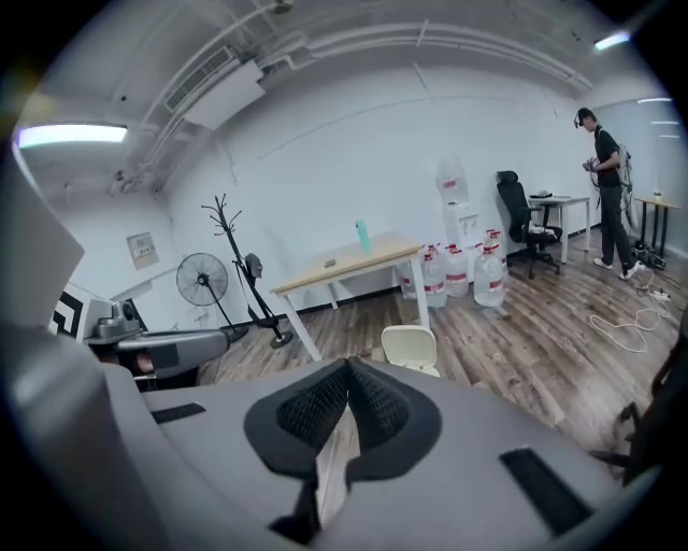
<question>Would you say the spot at pixel column 273, row 226 or the spot at pixel column 241, row 378 is farther from the camera?</question>
<answer>spot at pixel column 273, row 226</answer>
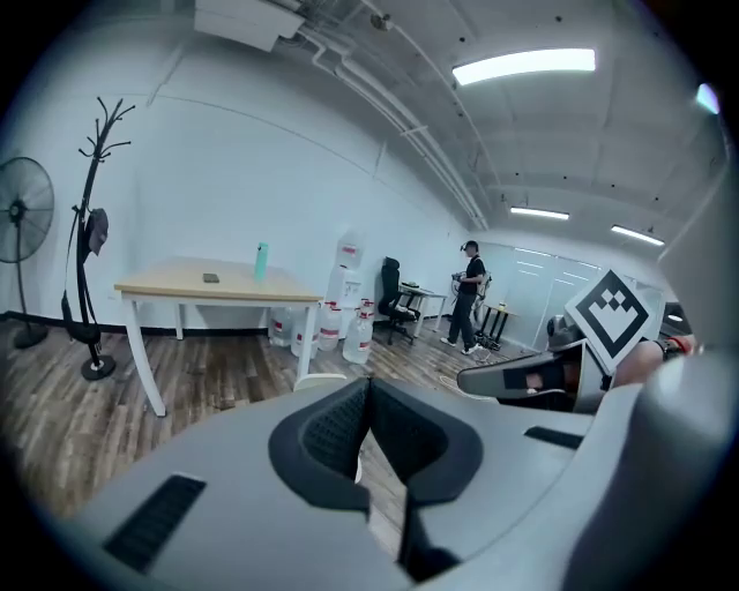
<question>Would you say the spot at pixel column 374, row 194 or the spot at pixel column 385, row 306 is farther from the camera?</question>
<answer>spot at pixel column 385, row 306</answer>
